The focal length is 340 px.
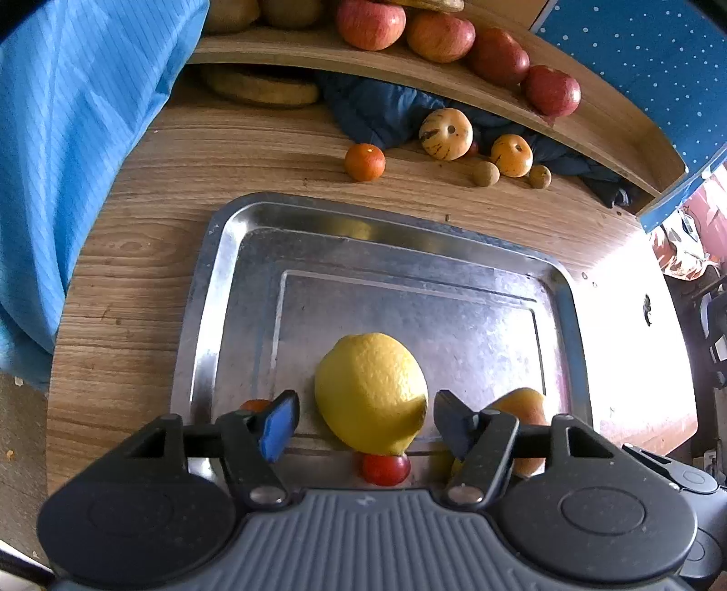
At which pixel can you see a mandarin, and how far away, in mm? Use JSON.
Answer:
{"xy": [364, 162], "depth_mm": 238}

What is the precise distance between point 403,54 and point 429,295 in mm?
238

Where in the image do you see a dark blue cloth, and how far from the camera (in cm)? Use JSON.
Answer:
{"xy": [376, 108], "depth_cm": 25.5}

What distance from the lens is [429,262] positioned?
0.791 feet

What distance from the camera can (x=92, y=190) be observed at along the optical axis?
157 mm

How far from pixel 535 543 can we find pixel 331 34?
1.198 feet

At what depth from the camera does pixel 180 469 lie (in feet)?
0.204

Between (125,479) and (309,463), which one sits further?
(309,463)

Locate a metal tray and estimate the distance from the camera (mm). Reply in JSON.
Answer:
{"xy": [213, 282], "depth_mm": 180}

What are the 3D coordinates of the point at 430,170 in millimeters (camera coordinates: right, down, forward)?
(59, -133, 286)

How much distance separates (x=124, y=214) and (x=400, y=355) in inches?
8.44

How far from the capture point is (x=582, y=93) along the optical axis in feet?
1.032

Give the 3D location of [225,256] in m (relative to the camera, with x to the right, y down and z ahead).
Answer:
(-0.087, -0.037, 0.194)

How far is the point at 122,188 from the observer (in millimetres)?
196

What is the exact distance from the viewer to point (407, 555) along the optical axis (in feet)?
0.147

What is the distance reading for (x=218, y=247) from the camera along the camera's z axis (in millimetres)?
186

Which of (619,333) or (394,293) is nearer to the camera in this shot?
(394,293)

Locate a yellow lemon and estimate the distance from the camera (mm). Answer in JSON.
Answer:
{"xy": [370, 390], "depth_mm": 142}

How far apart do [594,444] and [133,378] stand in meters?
0.213

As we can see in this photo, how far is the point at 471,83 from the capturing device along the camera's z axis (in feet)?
0.862
